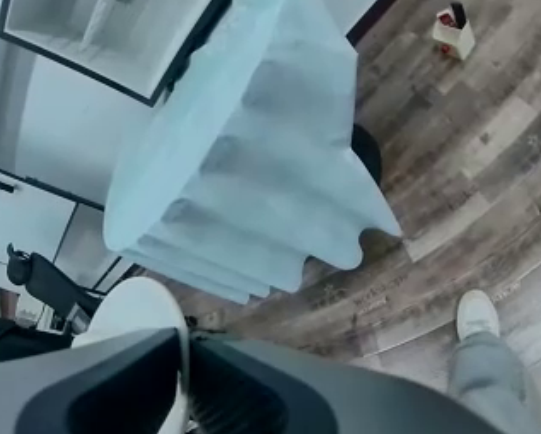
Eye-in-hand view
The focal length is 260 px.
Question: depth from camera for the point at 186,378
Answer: About 9.9 centimetres

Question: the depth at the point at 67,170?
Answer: About 115.1 centimetres

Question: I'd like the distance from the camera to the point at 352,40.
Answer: About 117.1 centimetres

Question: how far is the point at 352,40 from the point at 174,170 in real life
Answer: About 125.8 centimetres

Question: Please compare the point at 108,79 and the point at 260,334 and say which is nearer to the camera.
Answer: The point at 108,79

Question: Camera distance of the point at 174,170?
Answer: About 38.3 centimetres

